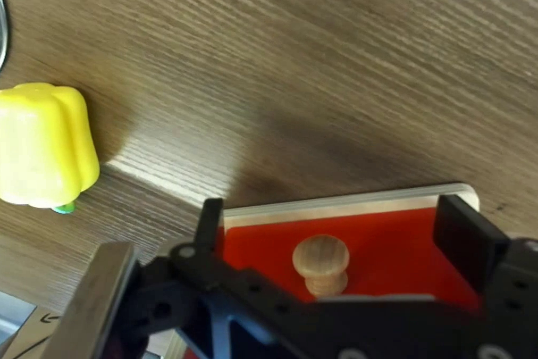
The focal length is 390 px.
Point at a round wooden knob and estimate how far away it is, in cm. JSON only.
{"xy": [321, 255], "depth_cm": 16.1}
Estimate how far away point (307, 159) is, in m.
0.21
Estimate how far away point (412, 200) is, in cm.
19.8
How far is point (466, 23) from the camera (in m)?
0.16
